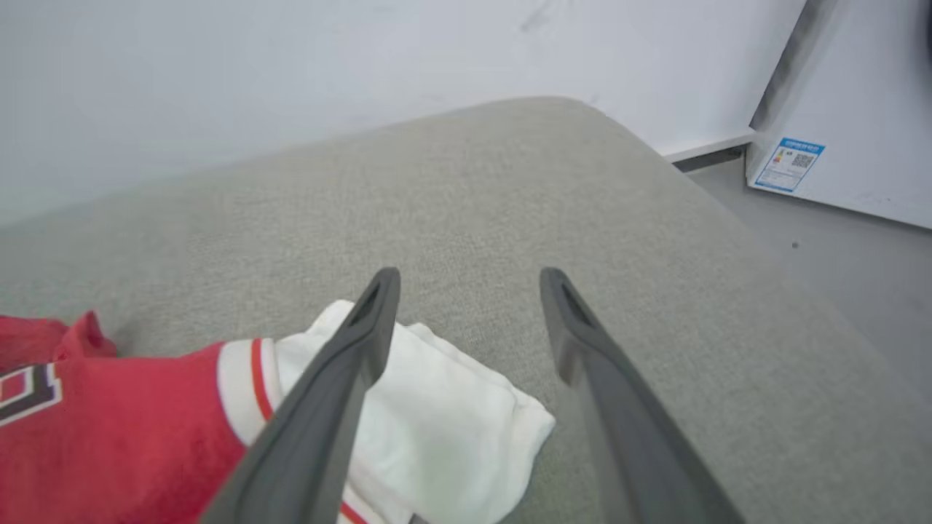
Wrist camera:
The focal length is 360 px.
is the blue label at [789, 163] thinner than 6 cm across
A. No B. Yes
A.
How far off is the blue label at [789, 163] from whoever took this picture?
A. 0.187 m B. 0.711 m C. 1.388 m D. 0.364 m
B.
